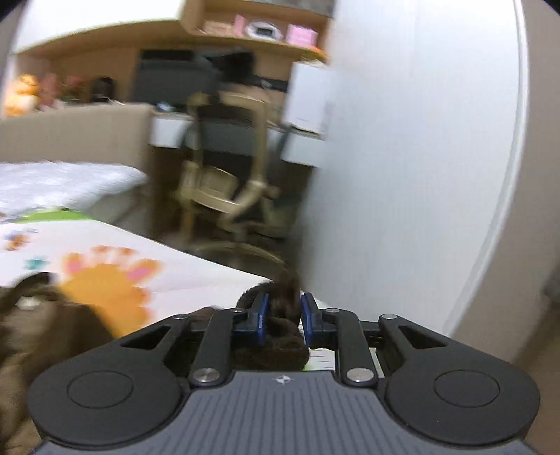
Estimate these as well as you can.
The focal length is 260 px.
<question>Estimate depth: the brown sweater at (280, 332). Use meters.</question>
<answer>0.118m</answer>
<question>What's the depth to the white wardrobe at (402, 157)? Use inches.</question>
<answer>23.0in</answer>
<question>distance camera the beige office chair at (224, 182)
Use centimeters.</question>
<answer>104.4cm</answer>
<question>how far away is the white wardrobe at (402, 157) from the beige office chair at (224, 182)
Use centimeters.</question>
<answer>71.2cm</answer>
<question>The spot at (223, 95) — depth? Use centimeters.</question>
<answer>84.2cm</answer>
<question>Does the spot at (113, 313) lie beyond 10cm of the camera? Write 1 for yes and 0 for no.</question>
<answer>1</answer>
